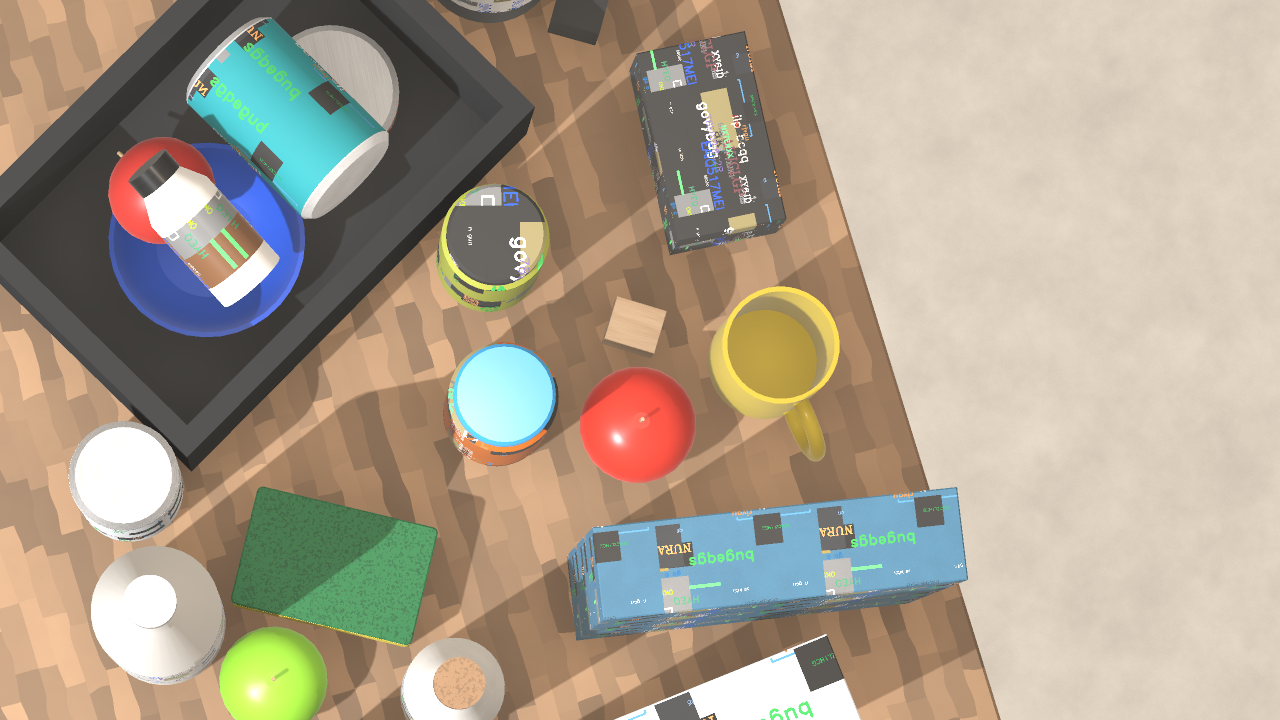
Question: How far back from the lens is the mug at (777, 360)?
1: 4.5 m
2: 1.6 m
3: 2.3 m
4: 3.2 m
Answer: 4

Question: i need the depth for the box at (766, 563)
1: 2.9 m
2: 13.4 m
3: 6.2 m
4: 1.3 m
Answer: 1

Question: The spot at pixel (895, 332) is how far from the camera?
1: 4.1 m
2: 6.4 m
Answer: 1

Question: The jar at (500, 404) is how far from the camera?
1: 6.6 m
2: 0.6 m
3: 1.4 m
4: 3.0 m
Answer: 4

